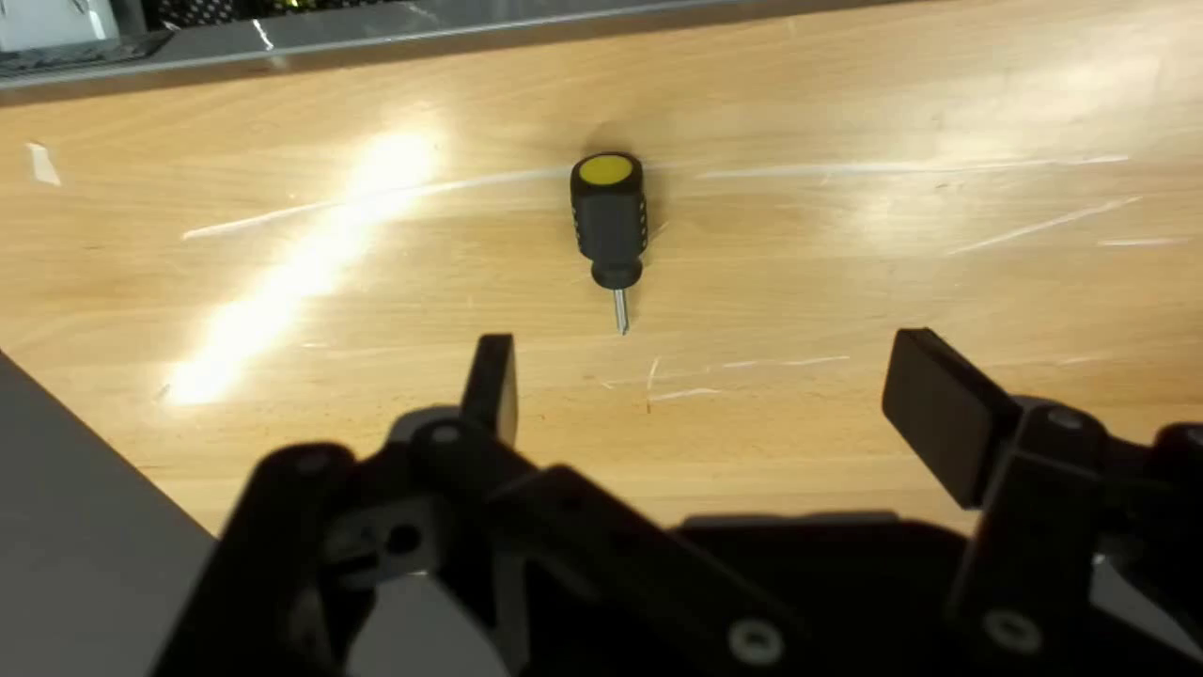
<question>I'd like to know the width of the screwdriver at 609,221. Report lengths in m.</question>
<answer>0.029 meters</answer>
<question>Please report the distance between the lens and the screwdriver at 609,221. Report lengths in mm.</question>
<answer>277 millimeters</answer>
